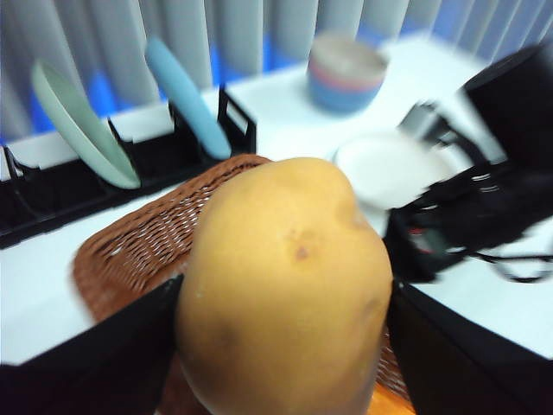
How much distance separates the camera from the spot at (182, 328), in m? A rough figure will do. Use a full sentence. In this image, the depth of the spot at (182, 328) is roughly 0.10 meters.
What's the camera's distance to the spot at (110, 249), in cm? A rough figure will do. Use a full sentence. The spot at (110, 249) sits 40 centimeters from the camera.
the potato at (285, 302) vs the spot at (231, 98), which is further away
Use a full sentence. Comparing how far the potato at (285, 302) and the spot at (231, 98) are from the camera, the farther is the spot at (231, 98).
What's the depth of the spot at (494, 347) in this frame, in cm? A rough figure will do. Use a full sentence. The camera sees the spot at (494, 347) at a depth of 8 centimeters.
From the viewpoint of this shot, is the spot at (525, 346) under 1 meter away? yes
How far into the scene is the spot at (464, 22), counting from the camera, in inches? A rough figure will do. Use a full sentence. The spot at (464, 22) has a depth from the camera of 46 inches.
